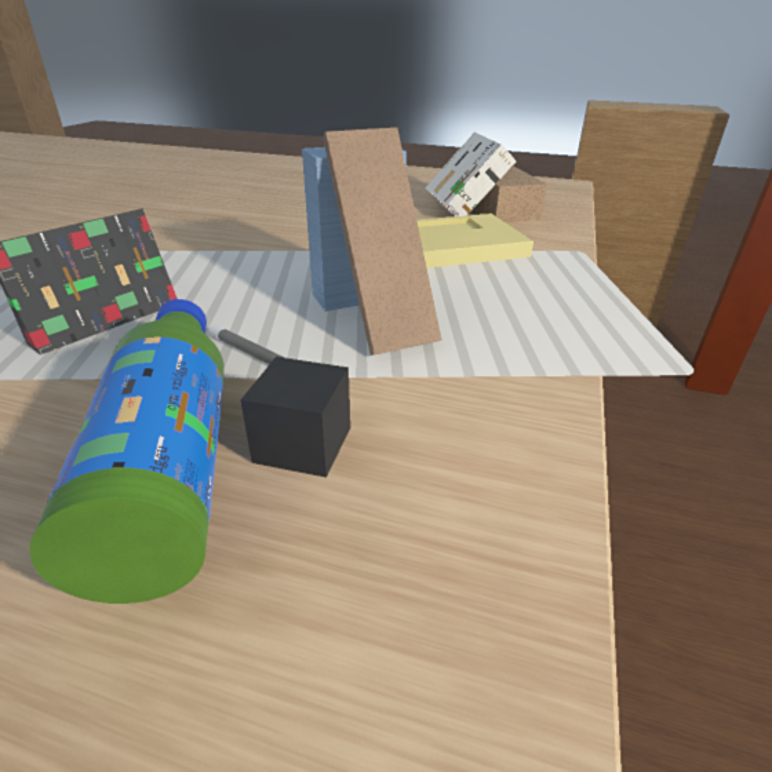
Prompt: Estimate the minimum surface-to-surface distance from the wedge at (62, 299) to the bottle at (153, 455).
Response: 0.07 metres.

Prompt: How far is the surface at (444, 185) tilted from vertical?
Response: 43°.

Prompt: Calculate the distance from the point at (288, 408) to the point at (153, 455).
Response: 0.07 metres.

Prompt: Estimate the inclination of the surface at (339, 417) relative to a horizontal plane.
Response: 90°.

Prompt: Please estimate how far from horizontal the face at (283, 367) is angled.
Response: 0°.

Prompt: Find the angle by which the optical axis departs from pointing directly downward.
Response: 55°.

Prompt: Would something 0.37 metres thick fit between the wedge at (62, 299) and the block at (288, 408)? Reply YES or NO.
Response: NO.

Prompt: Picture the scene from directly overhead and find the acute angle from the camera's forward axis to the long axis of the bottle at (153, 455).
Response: 12°.

